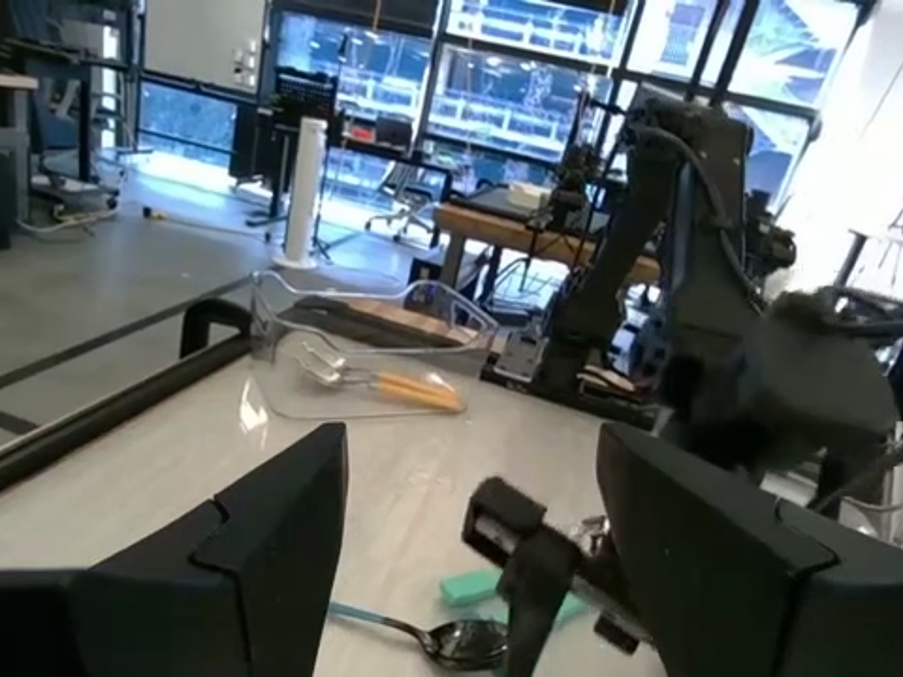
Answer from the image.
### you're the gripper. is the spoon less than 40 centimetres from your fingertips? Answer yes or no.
Yes.

